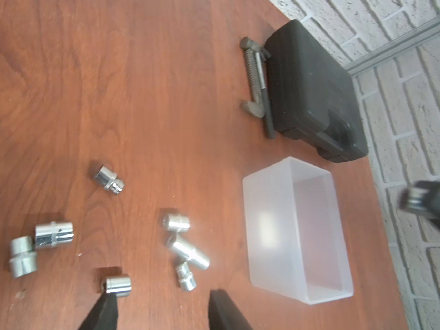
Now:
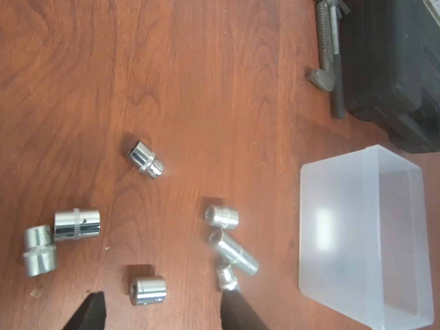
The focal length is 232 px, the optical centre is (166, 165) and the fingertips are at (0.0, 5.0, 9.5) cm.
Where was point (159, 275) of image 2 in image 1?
[125, 274]
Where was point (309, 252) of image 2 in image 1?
[255, 250]
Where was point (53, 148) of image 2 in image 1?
[32, 175]
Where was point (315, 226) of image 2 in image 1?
[258, 227]
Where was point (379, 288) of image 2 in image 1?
[301, 267]
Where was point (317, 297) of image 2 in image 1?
[264, 285]
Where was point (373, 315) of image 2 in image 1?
[299, 289]
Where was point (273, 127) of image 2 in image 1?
[216, 148]
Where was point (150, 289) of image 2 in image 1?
[117, 285]
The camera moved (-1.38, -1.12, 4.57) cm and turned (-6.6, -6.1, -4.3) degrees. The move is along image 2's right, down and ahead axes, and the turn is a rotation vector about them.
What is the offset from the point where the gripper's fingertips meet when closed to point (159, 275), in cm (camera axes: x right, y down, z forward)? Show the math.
Same point in image 1: (125, 274)
Lens distortion: small
Without the rotation = (125, 274) rotated by (6.6, 6.1, 4.3) degrees = (145, 239)
Shift in y = 239 - 275 = -36 px
Pixels from centre = 239 - 165 = 74 px
Depth = (focal length · move down - pixels from centre · move ahead) / shift = (232 · (-1.12) - 74 · 4.57) / (-36) = (-259.84 - 338.18) / (-36) = -598.02 / (-36) = 16.6 cm
Right of the camera ≈ -0.5 cm
Down from the camera ≈ 7.4 cm
Offset = (right, down, depth) - fingertips = (-0.5, 7.4, 16.6) - (0.0, 5.0, 9.5) = (-0.5, 2.4, 7.1) cm
Between the fingers? no
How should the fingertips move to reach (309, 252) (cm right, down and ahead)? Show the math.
Same point in image 1: (255, 250)
Lens distortion: small
Without the rotation = (255, 250) rotated by (6.6, 6.1, 4.3) degrees = (275, 231)
Shift in x = 275 - 309 = -34 px
Pixels from centre = 275 - 166 = 109 px
Depth = (focal length · move right - pixels from centre · move ahead) / shift = (232 · (-1.38) - 109 · 4.57) / (-34) = (-320.16 - 498.13) / (-34) = -818.29 / (-34) = 24.1 cm
Right of the camera ≈ 14.9 cm
Down from the camera ≈ 8.5 cm
Offset = (right, down, depth) - fingertips = (14.9, 8.5, 24.1) - (0.0, 5.0, 9.5) = (14.9, 3.5, 14.6) cm
Between the fingers? no
